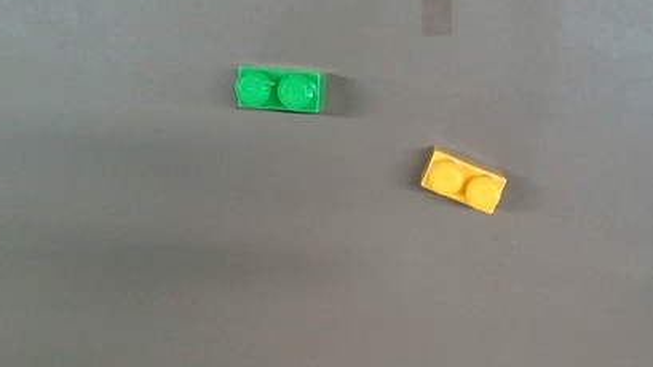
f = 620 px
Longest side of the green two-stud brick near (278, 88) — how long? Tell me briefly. 2.6 inches end to end.
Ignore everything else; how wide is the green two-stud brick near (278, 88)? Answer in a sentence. I'd say 1.2 inches.
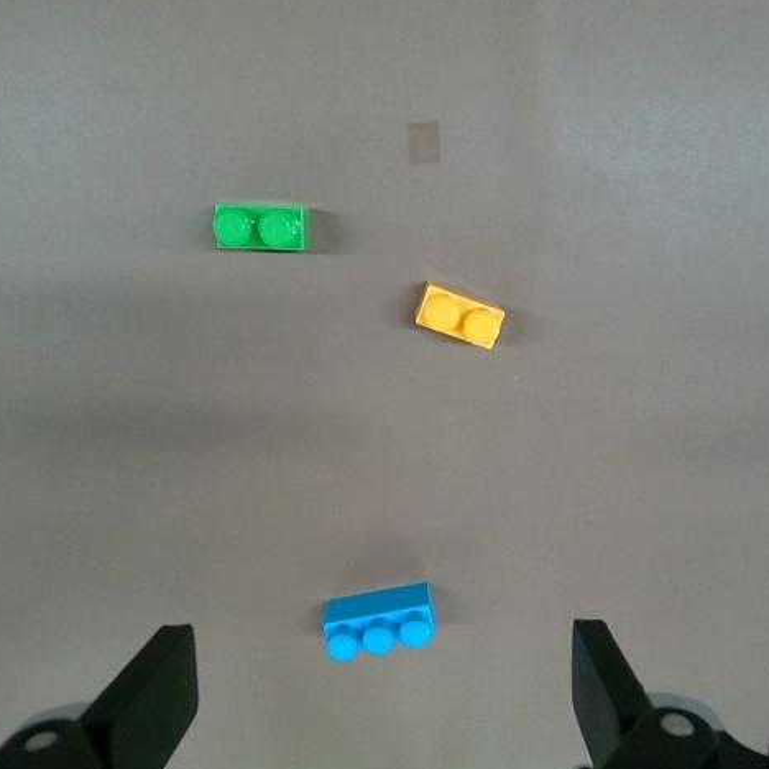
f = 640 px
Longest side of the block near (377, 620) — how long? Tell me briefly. 3.7 inches end to end.
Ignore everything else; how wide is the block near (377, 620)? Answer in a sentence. I'd say 2.2 inches.
